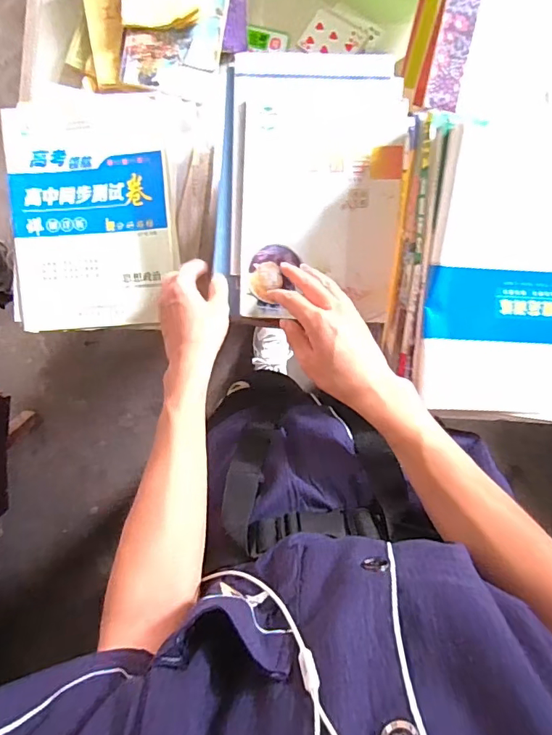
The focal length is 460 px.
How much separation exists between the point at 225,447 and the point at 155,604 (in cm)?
17.9

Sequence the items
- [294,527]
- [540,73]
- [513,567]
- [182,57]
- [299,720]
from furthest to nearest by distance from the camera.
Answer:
[182,57] → [540,73] → [294,527] → [513,567] → [299,720]

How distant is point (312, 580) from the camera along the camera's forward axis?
1.022ft

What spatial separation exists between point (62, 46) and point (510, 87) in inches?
25.36

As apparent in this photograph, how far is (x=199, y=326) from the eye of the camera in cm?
47.7

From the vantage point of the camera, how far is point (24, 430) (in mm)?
1377

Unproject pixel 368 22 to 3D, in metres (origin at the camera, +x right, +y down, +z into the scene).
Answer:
(0.137, -0.510, 0.656)

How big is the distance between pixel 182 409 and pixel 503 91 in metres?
0.52

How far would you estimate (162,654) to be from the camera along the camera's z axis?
0.27 meters

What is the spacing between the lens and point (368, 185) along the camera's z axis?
522 millimetres

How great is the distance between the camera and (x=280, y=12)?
680 millimetres

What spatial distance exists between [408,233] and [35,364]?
119.5 cm

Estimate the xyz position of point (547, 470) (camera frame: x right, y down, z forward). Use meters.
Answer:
(0.821, 0.311, 1.406)

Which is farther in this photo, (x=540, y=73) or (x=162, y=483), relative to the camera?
(x=540, y=73)

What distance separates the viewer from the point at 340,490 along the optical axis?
42.8cm

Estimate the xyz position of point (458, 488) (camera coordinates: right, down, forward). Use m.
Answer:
(0.146, 0.096, 0.372)

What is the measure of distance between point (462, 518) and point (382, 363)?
0.15 m

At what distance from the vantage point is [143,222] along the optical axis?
0.59 metres

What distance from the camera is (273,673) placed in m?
0.25

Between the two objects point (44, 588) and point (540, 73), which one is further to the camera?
point (44, 588)

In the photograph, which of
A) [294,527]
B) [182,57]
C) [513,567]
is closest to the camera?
[513,567]

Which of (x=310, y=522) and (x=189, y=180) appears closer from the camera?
(x=310, y=522)

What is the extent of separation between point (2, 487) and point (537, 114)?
132.2cm
